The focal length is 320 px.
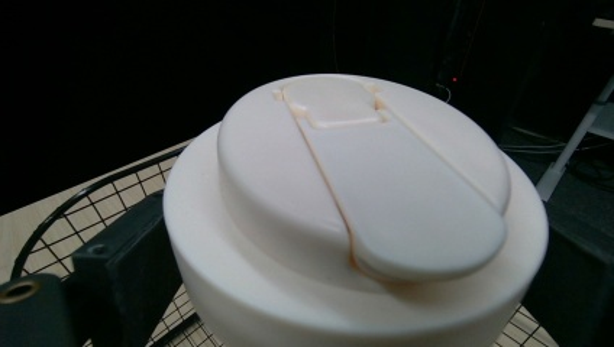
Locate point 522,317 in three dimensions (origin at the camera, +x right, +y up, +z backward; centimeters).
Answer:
(19.7, -13.0, -28.3)

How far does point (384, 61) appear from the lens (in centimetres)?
141.6

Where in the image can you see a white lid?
(362, 194)

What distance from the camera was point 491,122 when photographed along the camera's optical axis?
1.385 m

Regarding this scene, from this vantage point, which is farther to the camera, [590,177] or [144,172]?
[590,177]

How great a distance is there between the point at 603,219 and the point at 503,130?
576mm

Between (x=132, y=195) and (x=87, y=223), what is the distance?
57mm

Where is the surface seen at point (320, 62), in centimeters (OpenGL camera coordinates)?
(7.0, 51.8, -145.3)

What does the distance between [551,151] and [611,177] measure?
11.13 inches

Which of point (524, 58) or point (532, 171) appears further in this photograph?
point (532, 171)

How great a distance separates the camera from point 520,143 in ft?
5.705

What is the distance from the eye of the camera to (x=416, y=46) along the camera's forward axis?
1311 mm

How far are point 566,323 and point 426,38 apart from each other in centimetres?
141.0

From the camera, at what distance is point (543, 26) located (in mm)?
1087

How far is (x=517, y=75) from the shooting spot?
121.6 centimetres

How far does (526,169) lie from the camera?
5.149ft

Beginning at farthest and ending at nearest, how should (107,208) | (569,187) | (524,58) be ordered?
(569,187)
(524,58)
(107,208)

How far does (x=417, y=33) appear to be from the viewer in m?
1.279
